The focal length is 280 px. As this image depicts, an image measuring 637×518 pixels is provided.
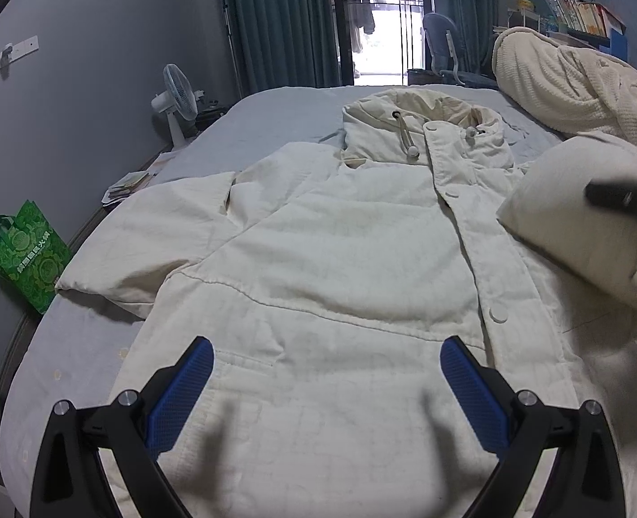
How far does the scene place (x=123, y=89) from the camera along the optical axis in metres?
1.076

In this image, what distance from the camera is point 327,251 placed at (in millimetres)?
213

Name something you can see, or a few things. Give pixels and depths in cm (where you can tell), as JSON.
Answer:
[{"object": "white fan", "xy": [174, 104], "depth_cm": 133.5}, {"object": "cream knitted blanket", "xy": [590, 81]}, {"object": "large cream hooded jacket", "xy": [331, 256], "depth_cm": 20.9}, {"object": "green bag", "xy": [27, 256]}, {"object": "grey bed sheet", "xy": [276, 113], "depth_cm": 67.0}]

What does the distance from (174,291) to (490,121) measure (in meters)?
0.483

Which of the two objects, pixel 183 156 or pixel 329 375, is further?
pixel 183 156

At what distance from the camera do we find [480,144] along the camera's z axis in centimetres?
30.0

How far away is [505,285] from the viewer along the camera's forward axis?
0.173 meters

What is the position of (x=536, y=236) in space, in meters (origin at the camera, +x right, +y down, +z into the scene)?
(0.193, -0.021, 0.189)

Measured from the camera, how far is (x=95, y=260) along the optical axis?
0.239m

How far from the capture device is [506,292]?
0.168m

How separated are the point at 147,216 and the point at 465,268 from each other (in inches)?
12.93

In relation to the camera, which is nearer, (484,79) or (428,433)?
(428,433)

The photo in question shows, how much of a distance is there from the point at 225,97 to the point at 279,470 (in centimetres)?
275.7

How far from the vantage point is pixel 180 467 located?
10.0 centimetres

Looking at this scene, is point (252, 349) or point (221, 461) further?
point (252, 349)

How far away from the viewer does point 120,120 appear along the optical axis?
1.134 m

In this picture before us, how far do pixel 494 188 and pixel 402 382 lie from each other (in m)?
0.266

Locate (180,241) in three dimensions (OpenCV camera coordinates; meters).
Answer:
(-0.125, -0.016, 0.229)
